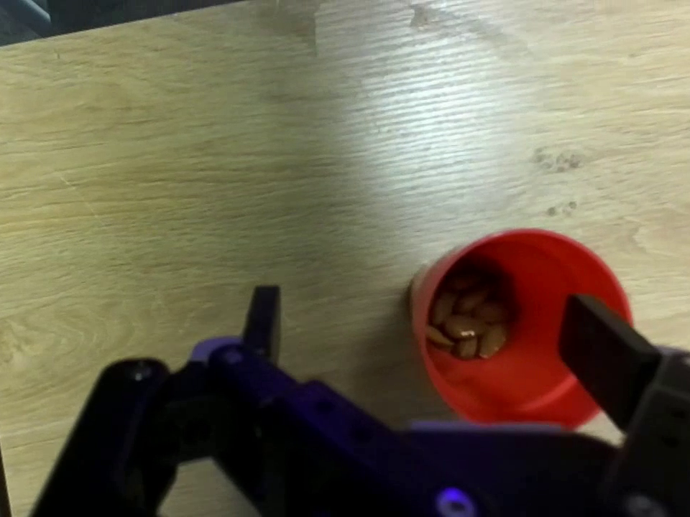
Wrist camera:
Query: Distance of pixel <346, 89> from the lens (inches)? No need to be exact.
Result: approximately 12 in
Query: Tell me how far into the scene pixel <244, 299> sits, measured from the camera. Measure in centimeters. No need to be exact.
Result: approximately 31 cm
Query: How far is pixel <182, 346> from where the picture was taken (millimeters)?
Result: approximately 305 mm
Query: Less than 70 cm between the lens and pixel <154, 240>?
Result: yes
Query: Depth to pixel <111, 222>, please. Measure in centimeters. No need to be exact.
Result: approximately 30 cm
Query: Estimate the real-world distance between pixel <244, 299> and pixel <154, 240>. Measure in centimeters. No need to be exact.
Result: approximately 6 cm
